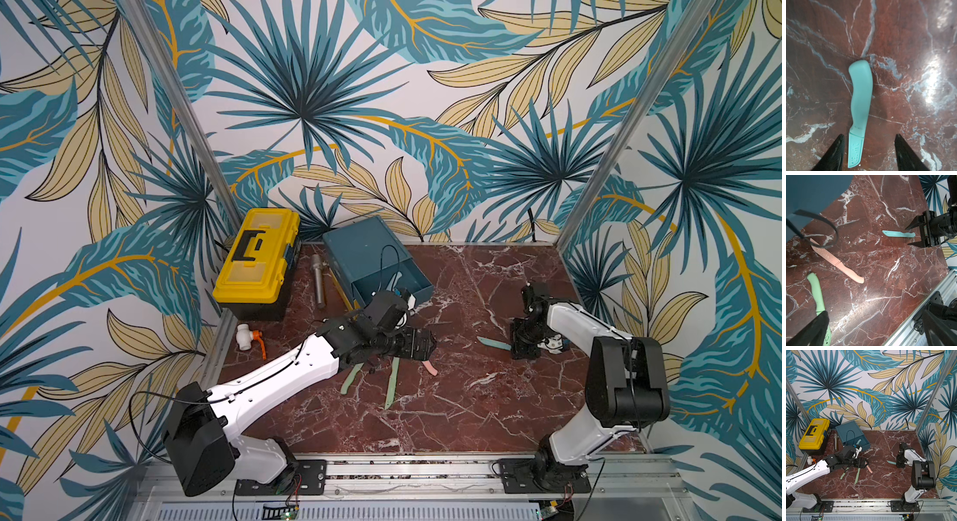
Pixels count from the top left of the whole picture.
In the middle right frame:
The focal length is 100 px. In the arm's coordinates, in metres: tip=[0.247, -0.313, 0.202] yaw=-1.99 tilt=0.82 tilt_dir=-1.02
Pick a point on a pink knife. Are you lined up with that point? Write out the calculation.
Pink knife: pixel (839, 263)
Spot straight below the gripper: (838, 292)
Gap right in the picture ~ -0.003 m
Gap up in the picture ~ 0.070 m
Picture right, in the arm's axes = (cos(yaw), sin(yaw)) = (cos(-1.99), sin(-1.99)) = (-0.407, -0.913)
Picture up, in the arm's axes = (-sin(yaw), cos(yaw)) = (0.913, -0.407)
Move = gap right * picture right + gap up * picture up = -0.003 * (-0.407, -0.913) + 0.070 * (0.913, -0.407) = (0.065, -0.026) m
Goal = tip + move = (0.247, -0.313) + (0.065, -0.026) = (0.312, -0.339) m
Length of the move = sqrt(0.065**2 + (-0.026)**2) = 0.070 m
Lined up (within 0.02 m)? 0.070 >= 0.02, so no
